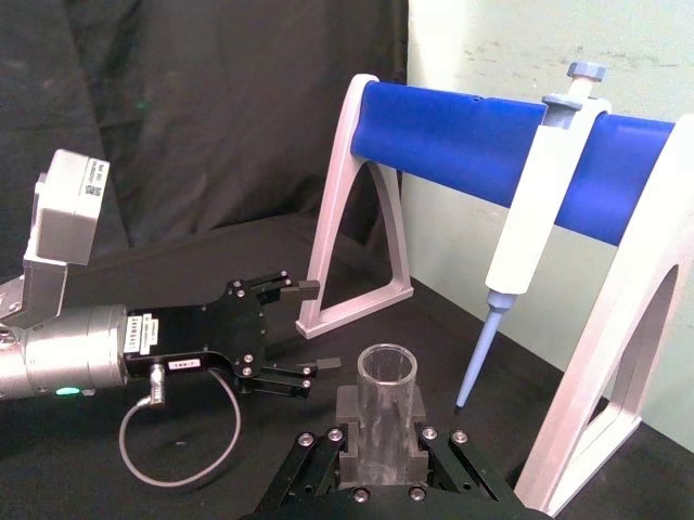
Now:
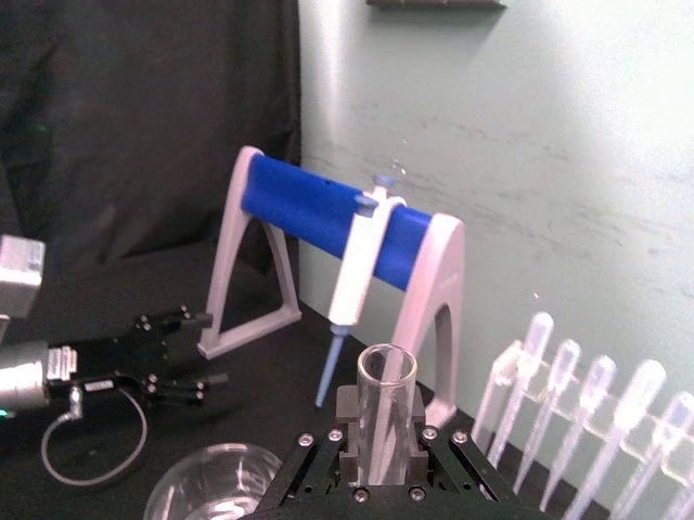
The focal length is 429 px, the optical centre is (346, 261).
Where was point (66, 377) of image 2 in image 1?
[146, 351]
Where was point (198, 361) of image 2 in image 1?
[297, 341]
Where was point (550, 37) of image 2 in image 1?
out of view
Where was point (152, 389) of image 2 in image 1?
[247, 372]
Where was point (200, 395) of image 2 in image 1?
[305, 383]
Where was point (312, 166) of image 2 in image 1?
hidden
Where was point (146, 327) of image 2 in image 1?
[240, 294]
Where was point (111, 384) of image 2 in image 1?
[198, 362]
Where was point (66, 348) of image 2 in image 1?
[147, 316]
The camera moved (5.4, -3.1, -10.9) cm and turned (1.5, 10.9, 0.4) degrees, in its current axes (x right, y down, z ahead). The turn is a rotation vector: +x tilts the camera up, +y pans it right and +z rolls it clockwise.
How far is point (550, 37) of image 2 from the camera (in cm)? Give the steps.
Match in image 1: out of view, so can't triangulate
Estimated depth ≈ 61.5 cm
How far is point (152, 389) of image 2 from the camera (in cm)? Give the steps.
Match in image 1: (247, 372)
Lens distortion: small
Without the rotation = (247, 372) rotated by (-1.5, -10.9, -0.4) degrees = (156, 393)
Disparity in x = 156 − 152 = 4 px, too small to triangulate
Estimated depth ≈ 38.7 cm
